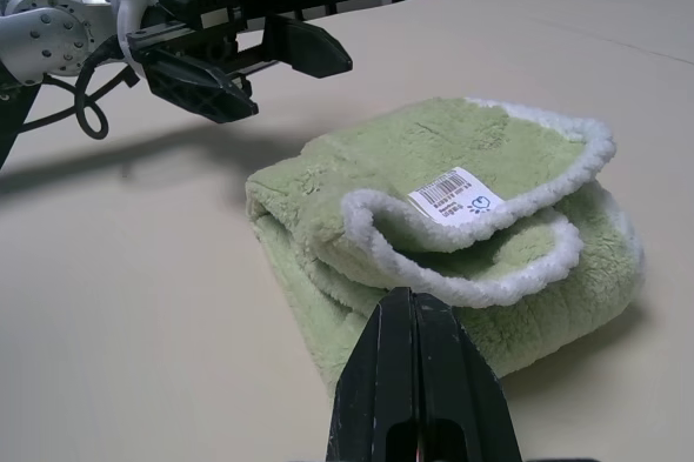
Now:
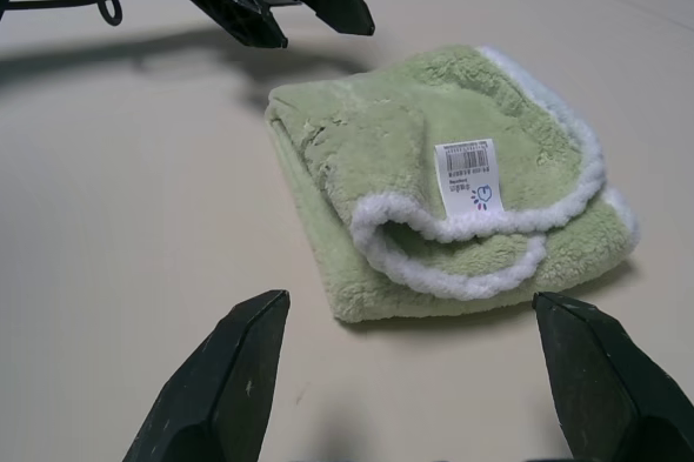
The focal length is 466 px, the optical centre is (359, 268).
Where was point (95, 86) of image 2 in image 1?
[84, 198]
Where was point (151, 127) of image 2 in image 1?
[137, 232]
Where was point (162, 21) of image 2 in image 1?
[148, 126]
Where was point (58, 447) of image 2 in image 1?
out of view
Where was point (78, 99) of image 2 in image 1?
[67, 213]
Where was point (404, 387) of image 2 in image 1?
out of view
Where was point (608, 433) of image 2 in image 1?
on the gripper
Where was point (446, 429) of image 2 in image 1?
out of view
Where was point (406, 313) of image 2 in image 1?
hidden
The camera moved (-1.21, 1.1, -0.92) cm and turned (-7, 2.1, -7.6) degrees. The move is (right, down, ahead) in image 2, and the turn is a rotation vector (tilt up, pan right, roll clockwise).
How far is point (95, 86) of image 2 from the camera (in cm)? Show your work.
In image 1: (84, 198)
Lens distortion: small
Without the rotation = (84, 198) rotated by (7, -2.1, 7.6) degrees = (68, 97)
Shift in x = 68 - 95 = -27 px
Pixels from centre = 68 - 359 = -291 px
Depth = (focal length * move right - pixels from centre * move ahead) / shift = (466 * (-1.21) - (-291) * (-0.92)) / (-27) = (-563.86 - 267.72) / (-27) = -831.58 / (-27) = 30.8 cm
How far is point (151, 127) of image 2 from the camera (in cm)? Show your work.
In image 1: (137, 232)
Lens distortion: small
Without the rotation = (137, 232) rotated by (7, -2.1, 7.6) degrees = (122, 141)
Shift in x = 122 - 151 = -29 px
Pixels from centre = 122 - 359 = -237 px
Depth = (focal length * move right - pixels from centre * move ahead) / shift = (466 * (-1.21) - (-237) * (-0.92)) / (-29) = (-563.86 - 218.04) / (-29) = -781.9 / (-29) = 27.0 cm
